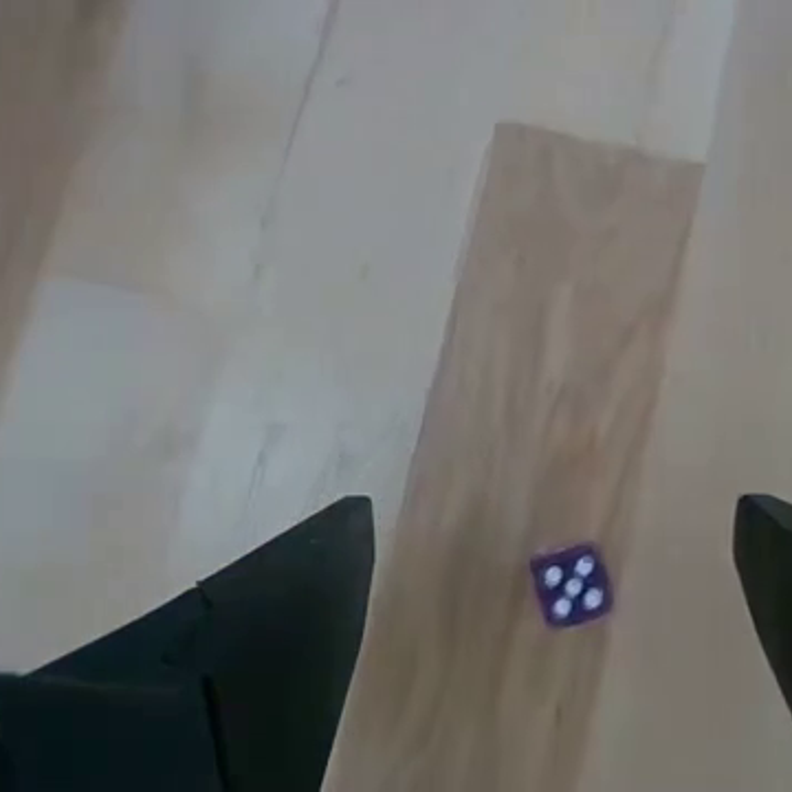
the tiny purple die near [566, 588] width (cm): 1.4
